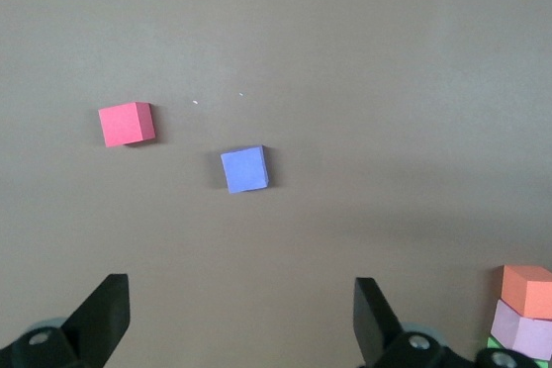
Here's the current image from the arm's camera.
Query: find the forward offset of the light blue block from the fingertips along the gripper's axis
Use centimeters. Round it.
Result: 42 cm.
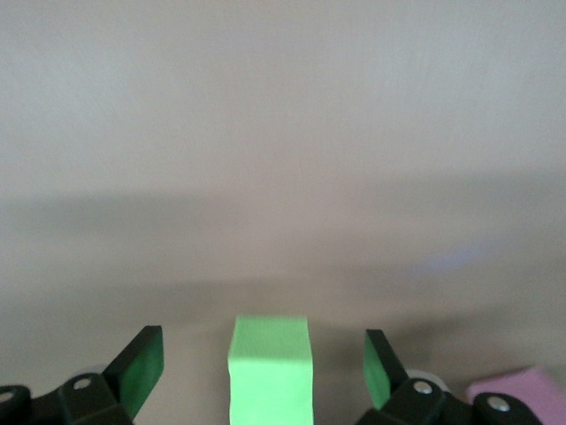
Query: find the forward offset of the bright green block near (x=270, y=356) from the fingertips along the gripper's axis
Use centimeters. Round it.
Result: 6 cm.
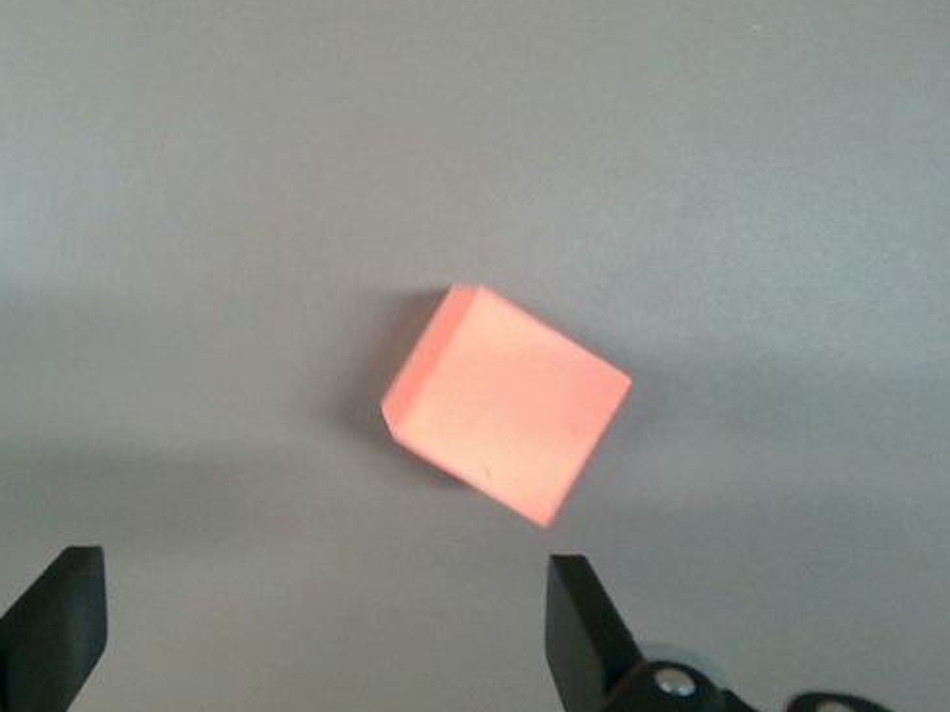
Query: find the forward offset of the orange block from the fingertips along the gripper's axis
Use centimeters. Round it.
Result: 9 cm.
